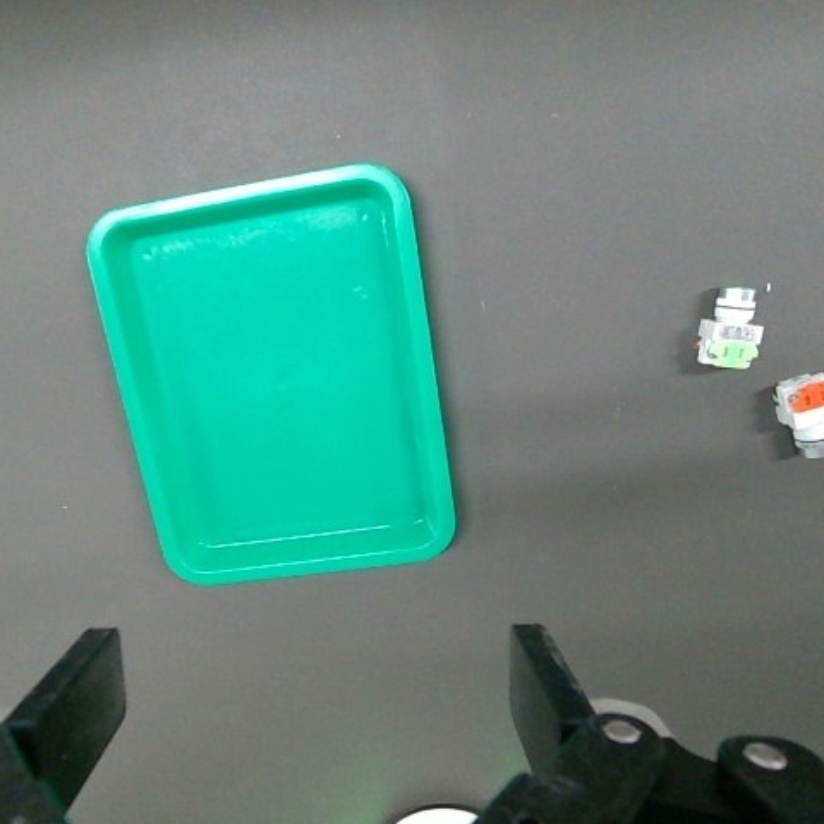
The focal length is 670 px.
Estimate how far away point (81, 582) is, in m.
0.653
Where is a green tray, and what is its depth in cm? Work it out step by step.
Location: (261, 304)
Opposite edges: (241, 186), (310, 572)
Span in the image = √((310 - 241)² + (572 - 186)²) = 392 px
True span ≈ 33.2 cm
Depth = focal length · true span / span in the image = 670 · 33.2 / 392 = 56.7 cm
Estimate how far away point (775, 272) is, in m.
0.524
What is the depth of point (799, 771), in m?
0.093
